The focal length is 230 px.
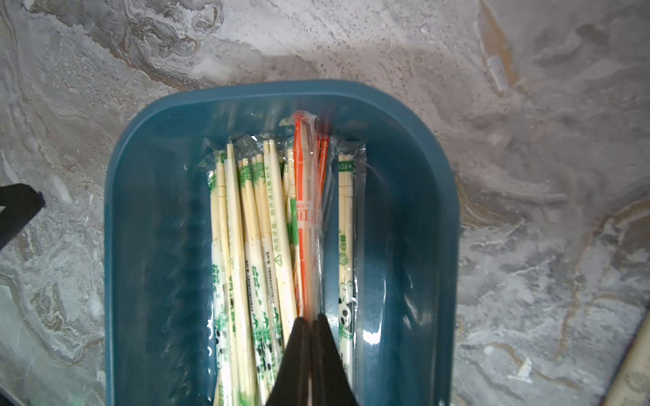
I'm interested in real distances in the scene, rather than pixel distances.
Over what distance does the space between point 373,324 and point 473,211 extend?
0.09 metres

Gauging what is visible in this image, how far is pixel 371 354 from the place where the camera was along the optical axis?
140 mm

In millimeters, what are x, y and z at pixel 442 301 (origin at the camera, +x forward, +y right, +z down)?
(82, 47, 34)

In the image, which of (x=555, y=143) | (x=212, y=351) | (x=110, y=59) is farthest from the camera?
(x=110, y=59)

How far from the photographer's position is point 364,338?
0.14 m

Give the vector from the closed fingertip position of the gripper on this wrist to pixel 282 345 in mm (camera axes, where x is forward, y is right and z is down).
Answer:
(41, -18, 31)

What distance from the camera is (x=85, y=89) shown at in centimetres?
21.0

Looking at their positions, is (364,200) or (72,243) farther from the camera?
(72,243)

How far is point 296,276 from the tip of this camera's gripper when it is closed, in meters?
0.04

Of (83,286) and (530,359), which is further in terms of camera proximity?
(83,286)

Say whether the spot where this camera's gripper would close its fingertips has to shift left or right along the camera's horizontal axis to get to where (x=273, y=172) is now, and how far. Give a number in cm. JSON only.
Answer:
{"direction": "left", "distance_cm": 2.3}

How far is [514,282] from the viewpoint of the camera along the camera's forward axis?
0.429 feet

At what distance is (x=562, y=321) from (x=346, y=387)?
14.6 cm

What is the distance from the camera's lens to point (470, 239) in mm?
135

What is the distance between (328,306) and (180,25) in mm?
226

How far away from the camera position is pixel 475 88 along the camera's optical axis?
132 mm

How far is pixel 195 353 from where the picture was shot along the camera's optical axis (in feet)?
0.54

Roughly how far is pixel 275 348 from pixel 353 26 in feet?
0.64

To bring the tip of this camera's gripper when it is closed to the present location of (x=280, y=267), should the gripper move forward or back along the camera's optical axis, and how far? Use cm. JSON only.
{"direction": "forward", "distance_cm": 3.7}

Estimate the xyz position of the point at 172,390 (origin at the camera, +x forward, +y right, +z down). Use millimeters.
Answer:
(154, -94, 121)

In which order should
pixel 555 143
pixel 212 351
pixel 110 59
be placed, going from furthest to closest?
pixel 110 59, pixel 212 351, pixel 555 143

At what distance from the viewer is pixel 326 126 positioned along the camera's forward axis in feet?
0.39

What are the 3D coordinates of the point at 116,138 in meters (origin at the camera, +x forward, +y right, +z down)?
(0.202, -0.174, -0.051)

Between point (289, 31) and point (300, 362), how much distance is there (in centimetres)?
18.0

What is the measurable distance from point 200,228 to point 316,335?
0.11 metres

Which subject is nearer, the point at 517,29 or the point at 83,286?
the point at 517,29

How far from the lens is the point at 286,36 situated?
0.16 metres
